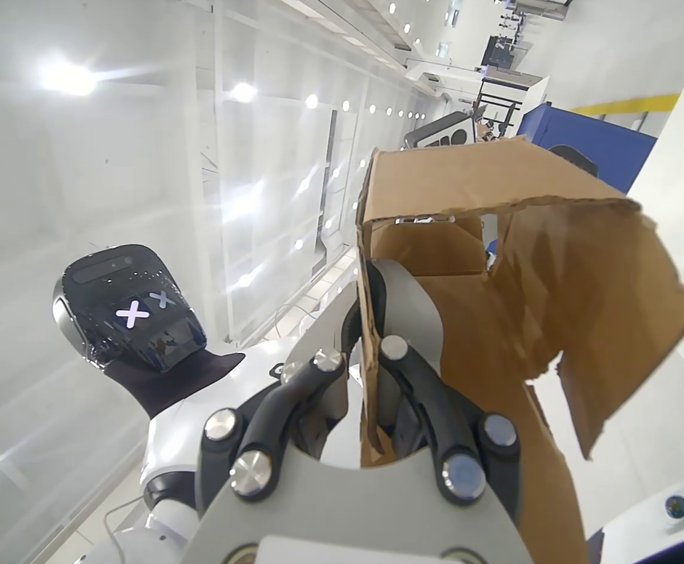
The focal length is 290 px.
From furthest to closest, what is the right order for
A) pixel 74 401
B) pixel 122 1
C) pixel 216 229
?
pixel 216 229 > pixel 74 401 > pixel 122 1

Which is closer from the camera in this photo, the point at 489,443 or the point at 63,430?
the point at 489,443

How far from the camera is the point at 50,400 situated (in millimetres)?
2979

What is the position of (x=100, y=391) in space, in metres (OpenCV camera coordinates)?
(-2.875, 1.306, 3.388)

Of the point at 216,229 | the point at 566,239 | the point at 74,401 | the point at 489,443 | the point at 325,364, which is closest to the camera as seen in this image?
the point at 489,443

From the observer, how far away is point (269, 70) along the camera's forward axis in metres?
4.311

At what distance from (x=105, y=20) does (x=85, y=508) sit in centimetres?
555.2

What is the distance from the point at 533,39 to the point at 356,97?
135.44 inches

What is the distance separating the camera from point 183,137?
361.9 centimetres

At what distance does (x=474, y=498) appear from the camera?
0.051m

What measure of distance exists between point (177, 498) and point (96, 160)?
388.4cm

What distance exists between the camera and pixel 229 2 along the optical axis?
3533 millimetres

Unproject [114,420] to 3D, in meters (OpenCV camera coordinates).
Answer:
(-2.875, 1.760, 3.589)

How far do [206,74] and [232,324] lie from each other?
12.051 ft

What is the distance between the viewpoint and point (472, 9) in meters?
5.322

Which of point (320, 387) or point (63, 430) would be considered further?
point (63, 430)

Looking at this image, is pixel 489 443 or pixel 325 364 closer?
pixel 489 443

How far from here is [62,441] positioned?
313.3 centimetres

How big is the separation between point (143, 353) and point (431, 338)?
0.469 metres

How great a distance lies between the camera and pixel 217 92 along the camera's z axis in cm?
375.3

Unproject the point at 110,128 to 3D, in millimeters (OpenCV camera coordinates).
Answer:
(-2459, -1638, 2992)

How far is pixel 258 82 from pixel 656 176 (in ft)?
16.340

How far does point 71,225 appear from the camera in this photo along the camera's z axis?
2.947 m
